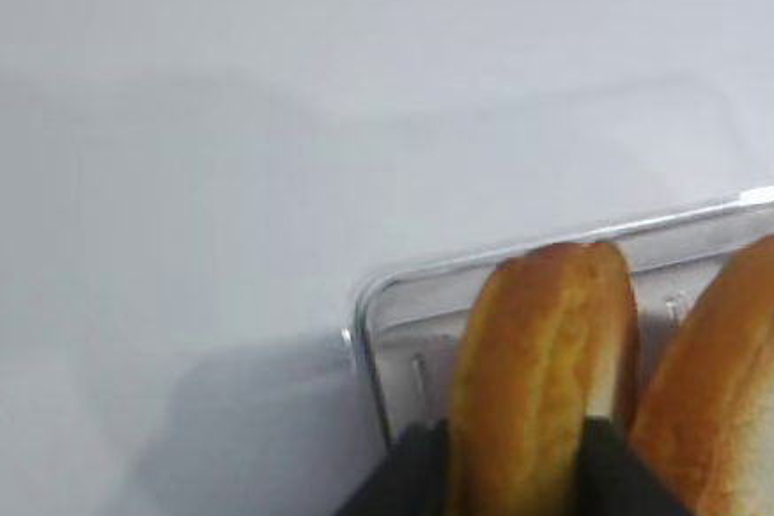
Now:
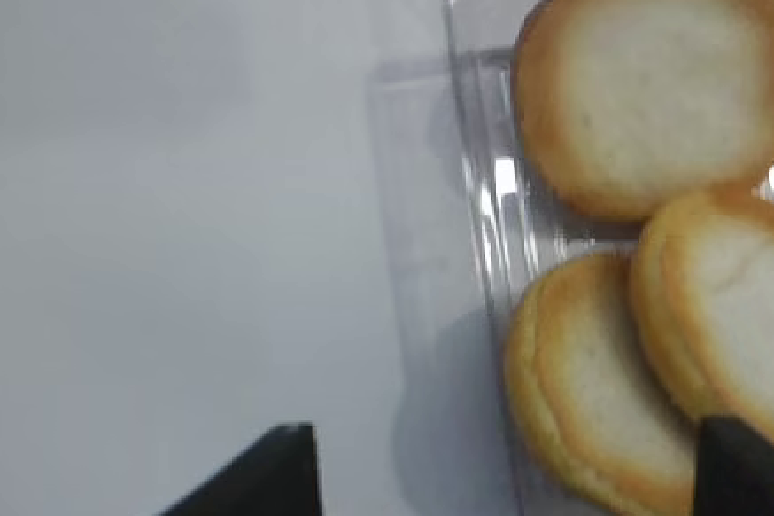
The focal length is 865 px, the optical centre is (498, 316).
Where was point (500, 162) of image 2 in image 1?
out of view
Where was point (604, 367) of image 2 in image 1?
out of view
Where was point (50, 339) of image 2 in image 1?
out of view
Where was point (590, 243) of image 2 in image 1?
out of view
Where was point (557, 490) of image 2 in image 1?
out of view
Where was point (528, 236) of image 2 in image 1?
out of view
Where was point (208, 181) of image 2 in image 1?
out of view
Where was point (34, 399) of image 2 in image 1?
out of view
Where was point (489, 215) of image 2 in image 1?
out of view
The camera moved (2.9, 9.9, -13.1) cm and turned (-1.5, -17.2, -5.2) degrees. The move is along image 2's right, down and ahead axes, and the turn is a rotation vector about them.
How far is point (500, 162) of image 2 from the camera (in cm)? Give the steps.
Match in image 1: out of view, so can't triangulate
Depth by eye ≈ 32.4 cm
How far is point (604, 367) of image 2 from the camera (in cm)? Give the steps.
Match in image 1: out of view, so can't triangulate
Depth by eye ≈ 25.9 cm
